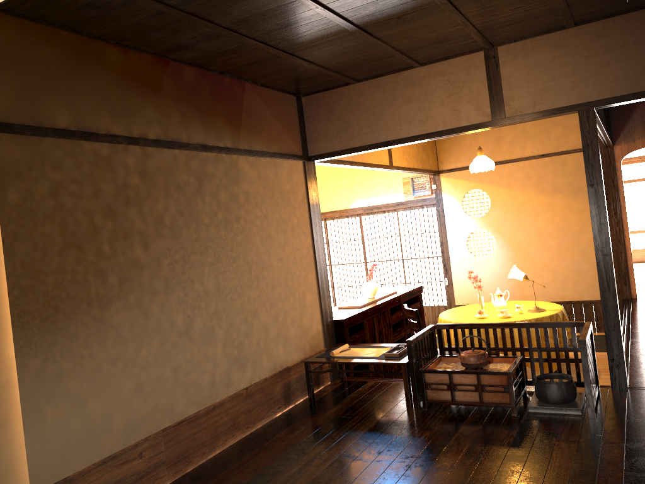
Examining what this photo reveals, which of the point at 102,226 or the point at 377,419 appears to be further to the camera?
the point at 377,419

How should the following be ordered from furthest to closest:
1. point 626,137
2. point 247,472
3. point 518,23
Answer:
point 626,137 → point 518,23 → point 247,472

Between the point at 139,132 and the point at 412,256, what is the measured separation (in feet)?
26.0

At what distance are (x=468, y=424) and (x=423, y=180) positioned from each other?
538 centimetres

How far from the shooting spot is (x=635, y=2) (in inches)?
143

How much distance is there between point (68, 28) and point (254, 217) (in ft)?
6.04

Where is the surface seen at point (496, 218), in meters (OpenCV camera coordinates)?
(2.53, -0.11, 8.10)

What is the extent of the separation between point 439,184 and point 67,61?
20.8 feet

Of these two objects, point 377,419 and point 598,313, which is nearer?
point 377,419

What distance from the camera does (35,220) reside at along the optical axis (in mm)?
2738

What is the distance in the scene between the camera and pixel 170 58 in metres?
3.66

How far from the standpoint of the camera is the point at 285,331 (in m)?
4.50

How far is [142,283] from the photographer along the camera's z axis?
3.27 m

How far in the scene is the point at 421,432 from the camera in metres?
3.60

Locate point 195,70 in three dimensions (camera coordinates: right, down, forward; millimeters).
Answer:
(-883, -1078, 3887)

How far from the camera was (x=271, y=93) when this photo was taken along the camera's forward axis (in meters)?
4.70

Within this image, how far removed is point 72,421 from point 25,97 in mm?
1630

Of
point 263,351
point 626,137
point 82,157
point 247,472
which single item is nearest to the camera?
point 82,157

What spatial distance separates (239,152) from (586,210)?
17.5 ft

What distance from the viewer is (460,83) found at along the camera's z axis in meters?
4.39

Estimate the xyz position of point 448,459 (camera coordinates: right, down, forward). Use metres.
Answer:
(0.71, 1.32, 3.16)

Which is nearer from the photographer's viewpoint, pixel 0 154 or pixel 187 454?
pixel 0 154

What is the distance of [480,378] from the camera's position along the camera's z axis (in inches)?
149
